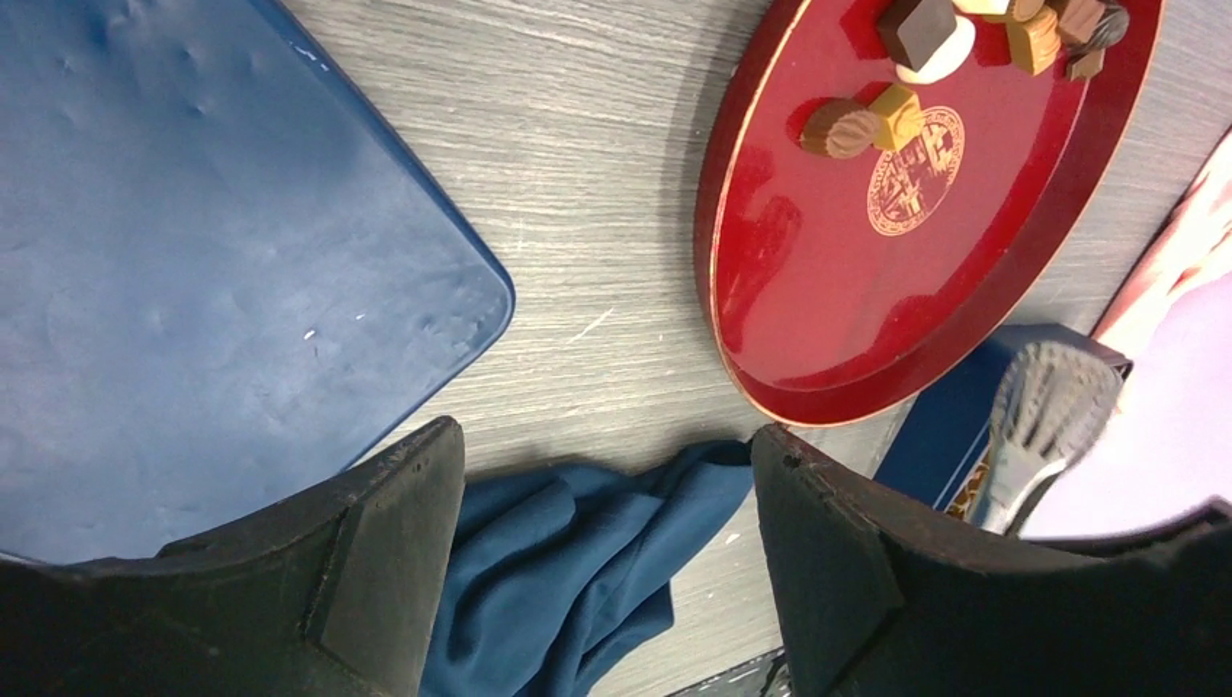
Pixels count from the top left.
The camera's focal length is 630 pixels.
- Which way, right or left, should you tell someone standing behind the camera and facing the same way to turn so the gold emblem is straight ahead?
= right
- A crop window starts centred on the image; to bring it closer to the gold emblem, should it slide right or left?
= right
